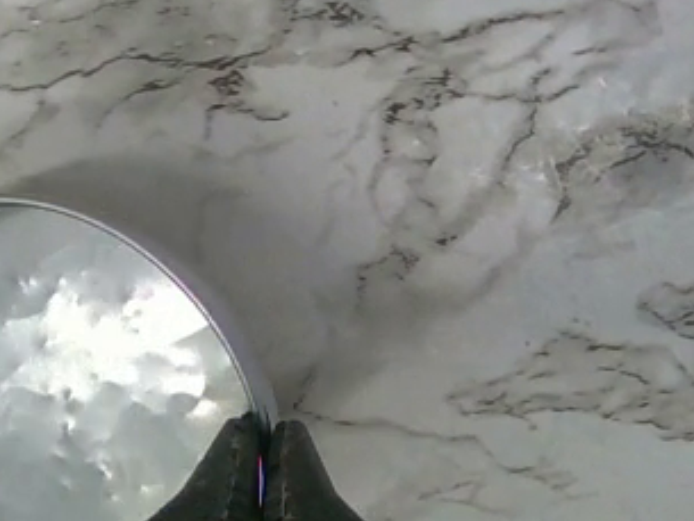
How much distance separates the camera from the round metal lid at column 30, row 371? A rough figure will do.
15 centimetres
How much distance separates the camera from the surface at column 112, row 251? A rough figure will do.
15 centimetres
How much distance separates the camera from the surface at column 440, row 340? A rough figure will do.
18 centimetres
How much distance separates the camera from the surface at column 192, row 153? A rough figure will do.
17 centimetres
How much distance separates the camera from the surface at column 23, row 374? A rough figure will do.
15 centimetres
